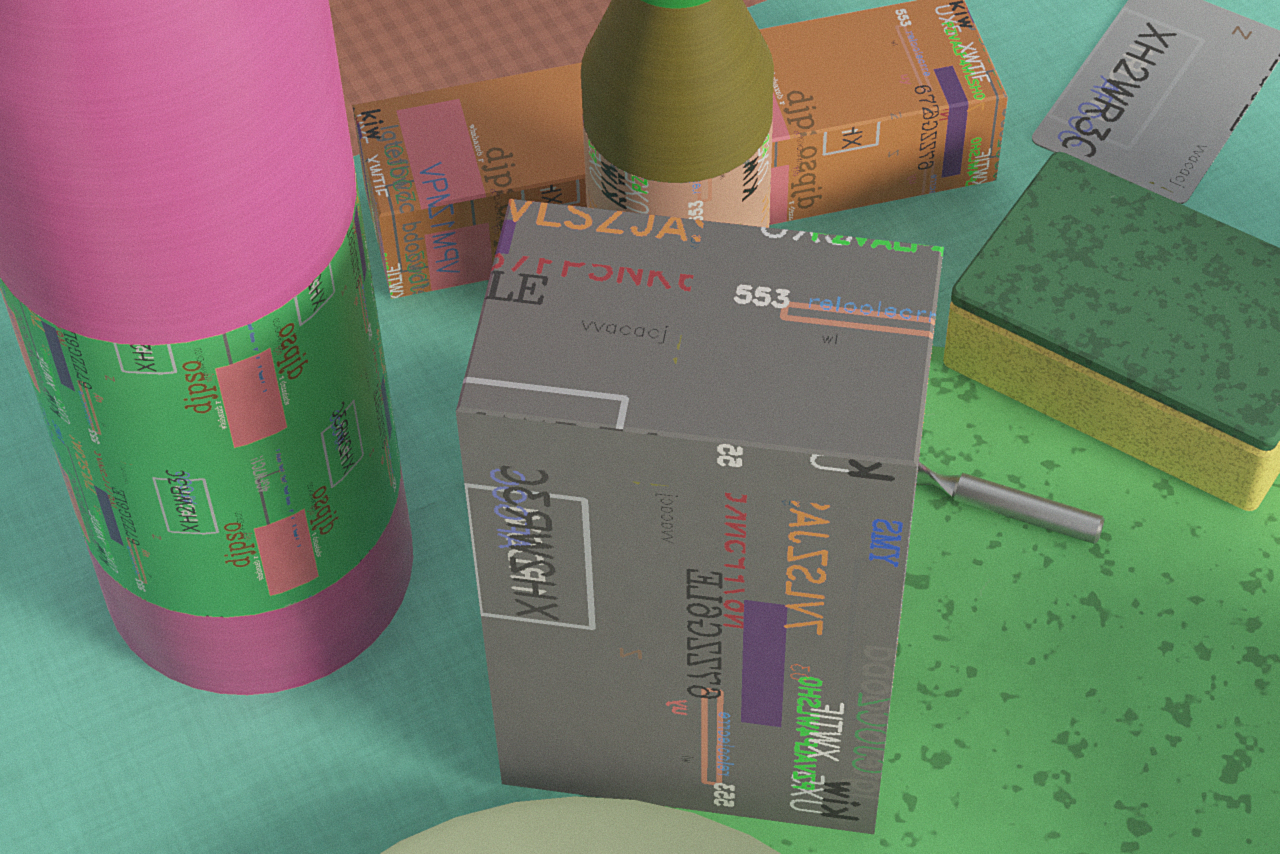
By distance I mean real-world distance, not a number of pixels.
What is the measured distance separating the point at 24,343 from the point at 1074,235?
0.308 meters

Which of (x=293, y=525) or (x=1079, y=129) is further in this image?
(x=1079, y=129)

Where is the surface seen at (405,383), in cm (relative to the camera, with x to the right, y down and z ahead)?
(-7.0, -1.3, 78.3)

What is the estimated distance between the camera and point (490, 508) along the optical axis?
59.3cm

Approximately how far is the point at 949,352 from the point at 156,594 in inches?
9.57

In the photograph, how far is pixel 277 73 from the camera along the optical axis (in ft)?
1.810

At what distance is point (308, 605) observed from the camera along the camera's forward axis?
0.693m

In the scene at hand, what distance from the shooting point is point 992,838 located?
687 mm

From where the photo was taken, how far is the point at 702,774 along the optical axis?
676 mm

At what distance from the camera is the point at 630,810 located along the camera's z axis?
0.671 meters

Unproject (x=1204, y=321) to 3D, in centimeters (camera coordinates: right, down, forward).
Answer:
(16.0, -3.0, 74.3)

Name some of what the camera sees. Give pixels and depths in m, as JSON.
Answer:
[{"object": "box", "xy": [831, 136], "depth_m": 0.790}]

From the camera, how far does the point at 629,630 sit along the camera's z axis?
0.625m

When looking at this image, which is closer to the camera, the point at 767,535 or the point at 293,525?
the point at 767,535

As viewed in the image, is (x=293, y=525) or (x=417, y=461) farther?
(x=417, y=461)

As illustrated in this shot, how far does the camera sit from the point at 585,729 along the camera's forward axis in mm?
667

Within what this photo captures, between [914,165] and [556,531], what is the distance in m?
0.260

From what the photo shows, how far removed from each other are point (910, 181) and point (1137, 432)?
119mm
